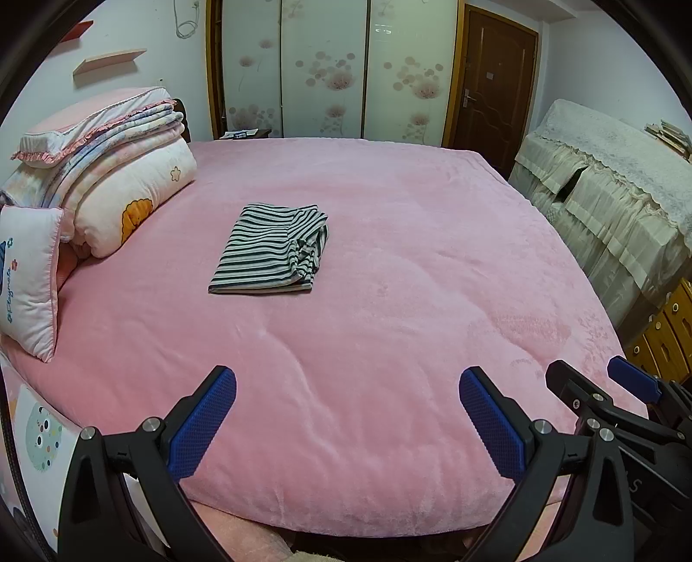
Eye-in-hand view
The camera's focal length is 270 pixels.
Q1. how about point (475,150), is it farther than 590cm from the camera
A1. nope

Q2. In this image, which is closer: the pink bed cover at (389,303) or the wardrobe at (328,69)? Answer in a sentence.
A2. The pink bed cover is the nearer one.

Q3. Estimate depth: the striped garment at (270,250). Tell me briefly.
A3. Around 53.8cm.

Q4. Do you think point (320,112) or point (534,320) is closer to the camera? Answer in a sentence.
A4. Point (534,320) is closer.

Q5. Which one is closer up, point (227,500) or point (542,157)? Answer in a sentence.
A5. Point (227,500) is closest.

